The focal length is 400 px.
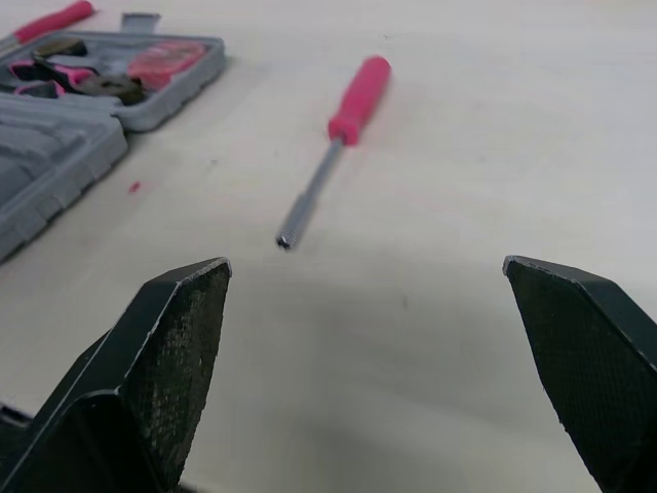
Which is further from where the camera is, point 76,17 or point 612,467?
point 76,17

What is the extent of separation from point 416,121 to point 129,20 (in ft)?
1.033

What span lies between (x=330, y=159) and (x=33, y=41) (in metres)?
0.338

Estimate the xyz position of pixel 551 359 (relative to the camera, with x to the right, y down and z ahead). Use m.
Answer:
(0.045, 0.024, 0.082)

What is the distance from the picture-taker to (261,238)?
0.193 meters

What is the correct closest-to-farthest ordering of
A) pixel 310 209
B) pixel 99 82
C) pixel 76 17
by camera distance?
pixel 310 209 < pixel 99 82 < pixel 76 17

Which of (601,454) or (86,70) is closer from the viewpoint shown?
(601,454)

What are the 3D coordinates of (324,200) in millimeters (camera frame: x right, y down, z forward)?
(-4, -23, 207)

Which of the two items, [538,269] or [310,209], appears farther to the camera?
[310,209]

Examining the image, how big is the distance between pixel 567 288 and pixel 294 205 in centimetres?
14.7

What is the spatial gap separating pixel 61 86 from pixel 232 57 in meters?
0.132

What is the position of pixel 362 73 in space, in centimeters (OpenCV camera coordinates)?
(2.1, -11.6, 27.1)

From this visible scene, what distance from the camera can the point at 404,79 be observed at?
0.280 m

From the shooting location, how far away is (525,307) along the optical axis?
0.093 m

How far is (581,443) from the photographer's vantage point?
0.235 feet

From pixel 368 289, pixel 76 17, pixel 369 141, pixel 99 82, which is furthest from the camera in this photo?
pixel 76 17

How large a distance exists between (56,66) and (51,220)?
17.5 centimetres

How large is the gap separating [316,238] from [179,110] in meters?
0.169

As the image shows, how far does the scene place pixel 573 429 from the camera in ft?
0.243

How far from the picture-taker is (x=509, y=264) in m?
0.098

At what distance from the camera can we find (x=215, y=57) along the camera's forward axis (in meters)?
0.315

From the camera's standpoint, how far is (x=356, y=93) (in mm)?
254

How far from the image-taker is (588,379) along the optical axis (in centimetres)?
7.0
